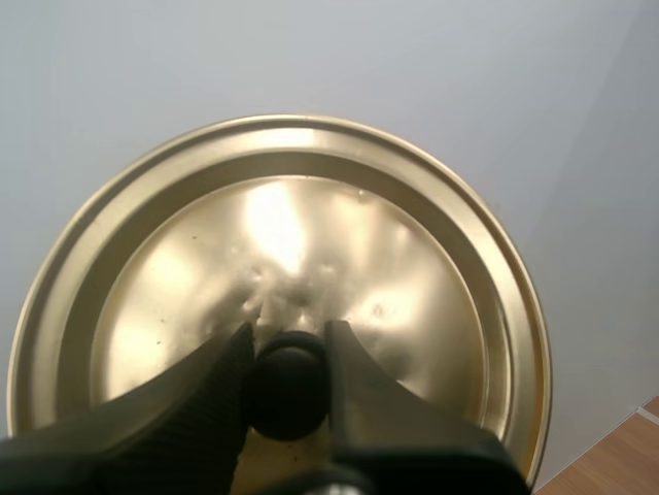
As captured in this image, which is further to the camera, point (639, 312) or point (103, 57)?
point (639, 312)

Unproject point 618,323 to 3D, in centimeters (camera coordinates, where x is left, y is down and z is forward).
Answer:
(-40.6, 11.1, 57.2)

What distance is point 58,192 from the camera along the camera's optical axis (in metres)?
0.33

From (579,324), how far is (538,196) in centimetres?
20.0

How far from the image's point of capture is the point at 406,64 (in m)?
0.41

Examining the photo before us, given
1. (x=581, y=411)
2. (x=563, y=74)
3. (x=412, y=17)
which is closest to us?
(x=412, y=17)

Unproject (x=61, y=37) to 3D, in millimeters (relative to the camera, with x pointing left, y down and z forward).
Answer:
(224, -170, 323)

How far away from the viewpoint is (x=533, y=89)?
0.46 metres

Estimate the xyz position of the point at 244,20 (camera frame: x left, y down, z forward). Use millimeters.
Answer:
(84, -205, 361)

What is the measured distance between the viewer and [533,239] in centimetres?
49.3

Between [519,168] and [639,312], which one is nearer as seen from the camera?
[519,168]

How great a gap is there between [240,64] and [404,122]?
169 mm

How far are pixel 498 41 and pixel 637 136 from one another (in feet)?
0.81

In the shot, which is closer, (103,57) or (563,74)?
(103,57)

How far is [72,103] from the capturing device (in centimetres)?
32.7

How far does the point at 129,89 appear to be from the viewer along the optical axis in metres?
0.34

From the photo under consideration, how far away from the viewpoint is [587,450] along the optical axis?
1.973 feet

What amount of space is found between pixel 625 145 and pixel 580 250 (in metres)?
0.15

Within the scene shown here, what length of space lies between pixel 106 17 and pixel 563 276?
0.57m

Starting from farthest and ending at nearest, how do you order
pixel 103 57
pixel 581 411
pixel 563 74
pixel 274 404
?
1. pixel 581 411
2. pixel 563 74
3. pixel 103 57
4. pixel 274 404

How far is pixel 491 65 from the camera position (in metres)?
0.43

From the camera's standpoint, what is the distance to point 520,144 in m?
0.46

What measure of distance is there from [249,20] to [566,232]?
443mm
